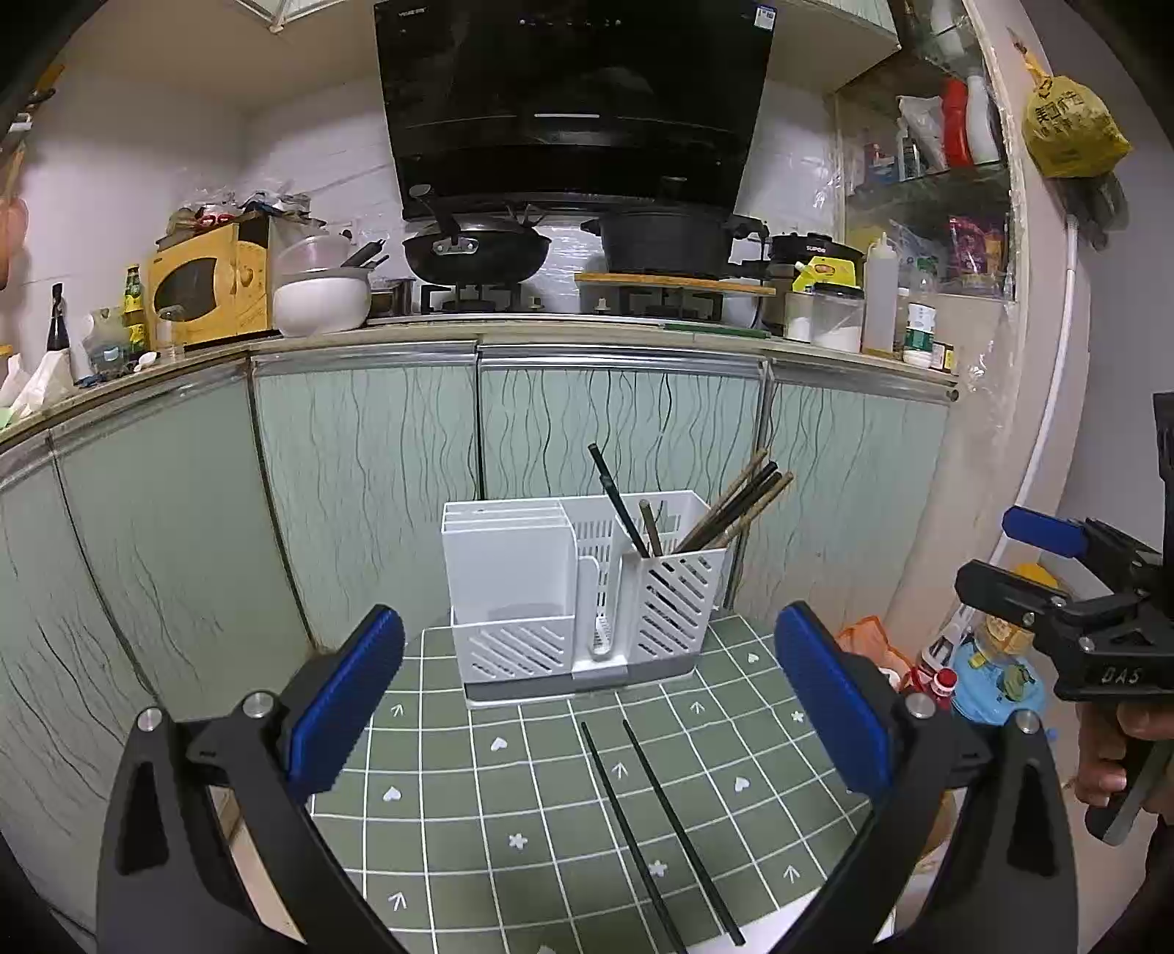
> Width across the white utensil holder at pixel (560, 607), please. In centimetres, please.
I'd estimate 24.2 centimetres.
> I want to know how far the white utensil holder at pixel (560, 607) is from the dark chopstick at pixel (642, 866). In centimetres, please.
I'd say 23.1 centimetres.
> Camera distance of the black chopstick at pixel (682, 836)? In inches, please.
10.5 inches from the camera.
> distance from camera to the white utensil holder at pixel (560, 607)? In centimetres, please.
It's 37.9 centimetres away.
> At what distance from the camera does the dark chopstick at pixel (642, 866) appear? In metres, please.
Roughly 0.245 metres from the viewpoint.
